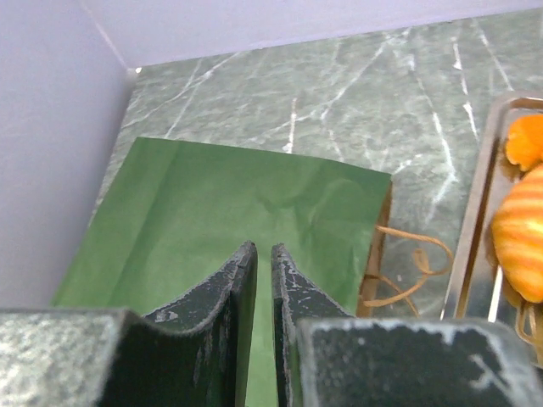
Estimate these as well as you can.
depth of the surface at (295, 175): 0.324 metres
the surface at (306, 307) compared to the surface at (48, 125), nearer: the surface at (306, 307)
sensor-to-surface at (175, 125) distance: 0.555 metres
